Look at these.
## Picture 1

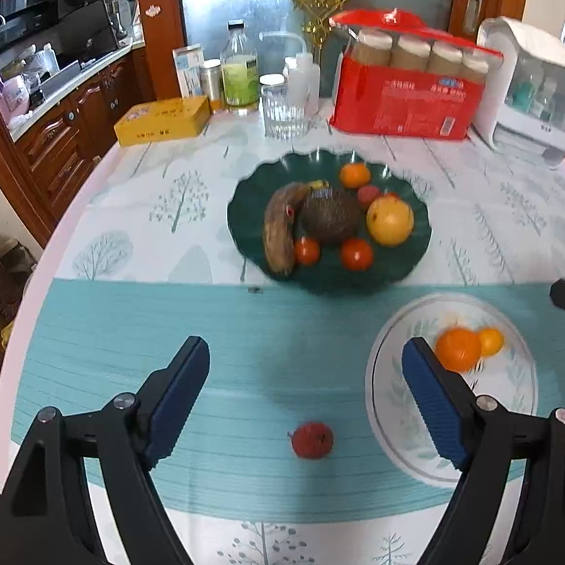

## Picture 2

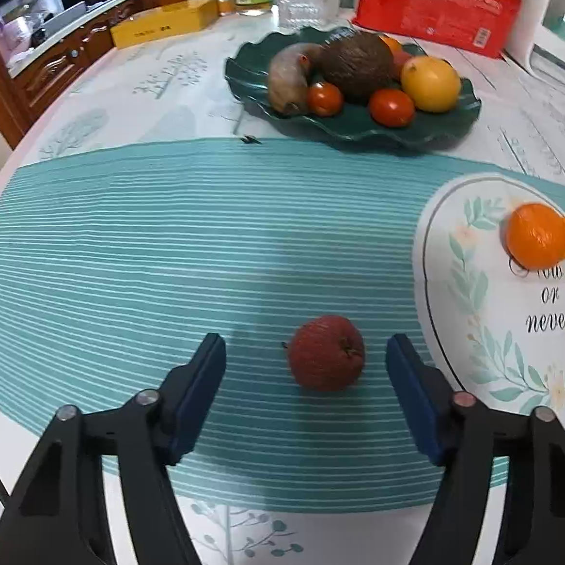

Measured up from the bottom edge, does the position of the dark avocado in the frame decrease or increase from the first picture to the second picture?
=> increase
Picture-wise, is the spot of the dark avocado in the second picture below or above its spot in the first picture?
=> above
